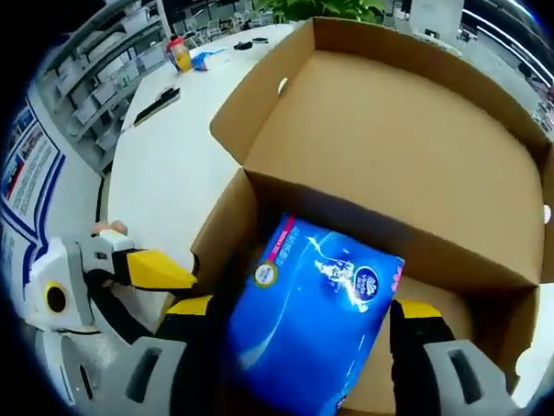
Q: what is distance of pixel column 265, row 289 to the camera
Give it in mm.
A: About 113 mm
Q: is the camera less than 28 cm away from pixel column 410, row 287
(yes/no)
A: Yes
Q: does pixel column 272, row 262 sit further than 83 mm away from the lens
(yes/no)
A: Yes
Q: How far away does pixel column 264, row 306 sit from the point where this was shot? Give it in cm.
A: About 10.8 cm
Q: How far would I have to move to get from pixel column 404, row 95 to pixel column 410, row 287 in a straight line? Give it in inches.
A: About 6.9 in
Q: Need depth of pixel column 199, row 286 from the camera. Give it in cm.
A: About 11.0 cm
